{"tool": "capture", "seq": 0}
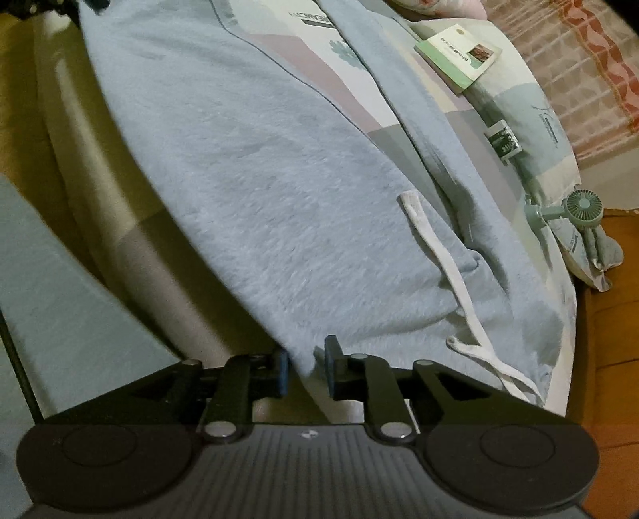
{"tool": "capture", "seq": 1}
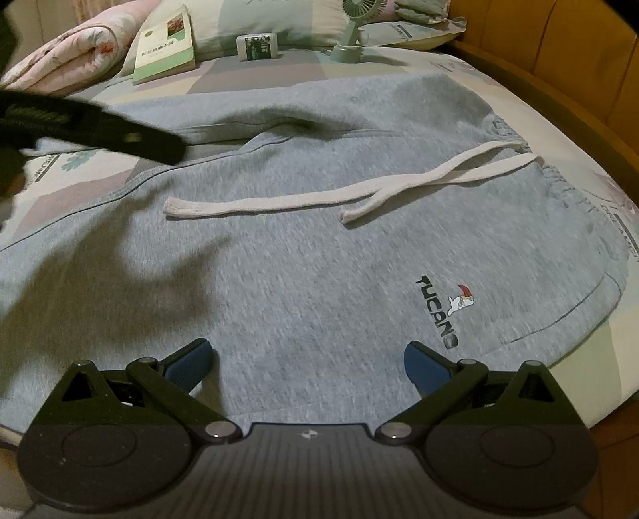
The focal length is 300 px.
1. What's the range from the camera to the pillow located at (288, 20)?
21.0 inches
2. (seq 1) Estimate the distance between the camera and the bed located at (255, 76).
17.6 inches
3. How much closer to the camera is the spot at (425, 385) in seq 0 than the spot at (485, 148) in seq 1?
6.0 inches
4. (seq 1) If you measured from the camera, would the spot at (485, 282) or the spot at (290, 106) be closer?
the spot at (485, 282)
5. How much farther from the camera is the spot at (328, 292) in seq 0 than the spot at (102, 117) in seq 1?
2.7 inches
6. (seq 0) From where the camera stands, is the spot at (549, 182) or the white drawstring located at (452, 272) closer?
the white drawstring located at (452, 272)
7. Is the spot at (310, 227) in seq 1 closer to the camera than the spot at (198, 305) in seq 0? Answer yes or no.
no
